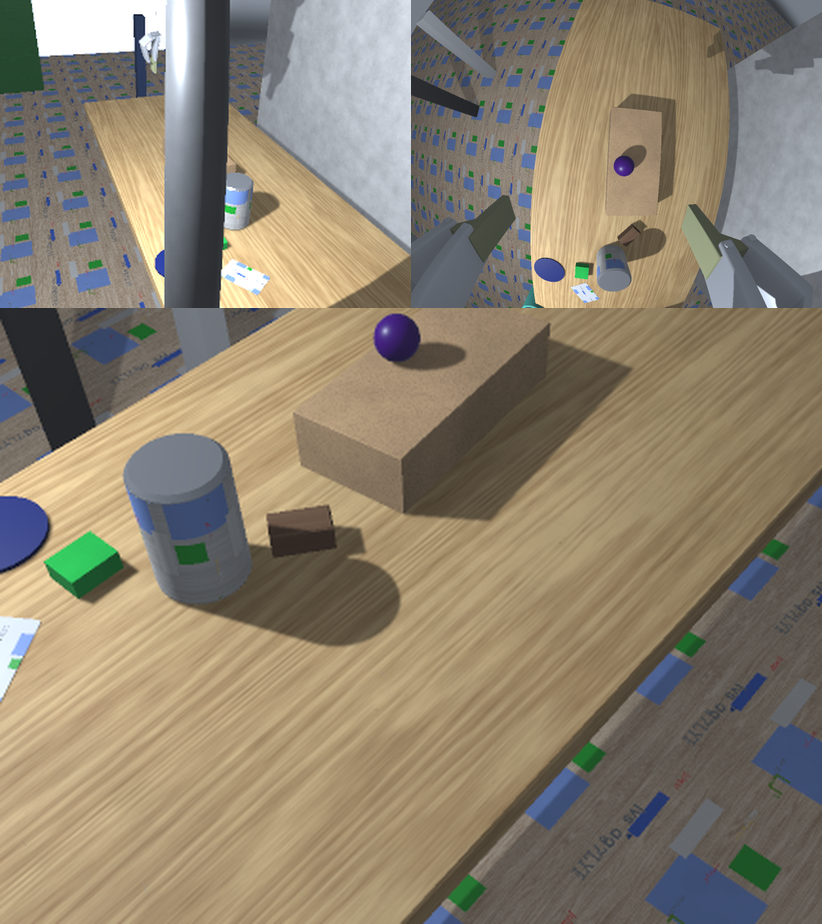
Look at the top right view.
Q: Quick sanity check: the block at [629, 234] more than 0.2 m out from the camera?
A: Yes
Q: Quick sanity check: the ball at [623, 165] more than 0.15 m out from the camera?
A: Yes
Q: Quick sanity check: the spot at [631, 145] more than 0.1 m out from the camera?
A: Yes
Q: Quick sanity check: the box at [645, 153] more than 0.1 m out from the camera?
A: Yes
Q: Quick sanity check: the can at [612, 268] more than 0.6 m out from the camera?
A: No
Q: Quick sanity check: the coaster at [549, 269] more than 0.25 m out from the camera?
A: Yes
